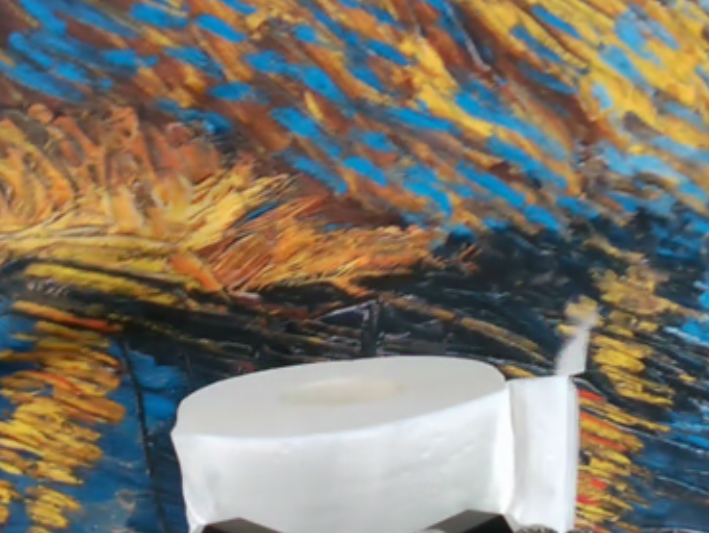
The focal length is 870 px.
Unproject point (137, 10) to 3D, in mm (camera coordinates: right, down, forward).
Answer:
(-100, -118, 409)

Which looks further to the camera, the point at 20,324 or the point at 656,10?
the point at 656,10

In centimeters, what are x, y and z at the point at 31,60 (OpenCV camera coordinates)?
(-14.8, -9.4, 40.4)

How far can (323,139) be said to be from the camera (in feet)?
1.359

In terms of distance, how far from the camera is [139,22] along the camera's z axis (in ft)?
1.341

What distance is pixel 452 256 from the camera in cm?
42.1

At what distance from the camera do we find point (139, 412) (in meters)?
0.403

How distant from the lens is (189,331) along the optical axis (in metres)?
0.407

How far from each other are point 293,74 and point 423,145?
71 mm

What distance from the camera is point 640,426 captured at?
427 mm

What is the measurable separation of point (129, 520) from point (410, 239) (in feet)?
0.612

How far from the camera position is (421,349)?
0.417 metres

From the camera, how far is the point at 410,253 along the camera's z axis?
16.48 inches

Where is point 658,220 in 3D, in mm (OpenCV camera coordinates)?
(150, -23, 431)

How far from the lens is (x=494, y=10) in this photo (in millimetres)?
426

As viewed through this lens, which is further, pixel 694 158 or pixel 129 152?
pixel 694 158

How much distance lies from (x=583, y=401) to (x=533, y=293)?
0.059 m

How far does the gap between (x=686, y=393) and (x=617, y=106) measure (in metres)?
0.146

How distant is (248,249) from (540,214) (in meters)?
0.143

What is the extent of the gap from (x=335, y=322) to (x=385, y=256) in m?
0.040

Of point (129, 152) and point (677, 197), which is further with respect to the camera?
point (677, 197)
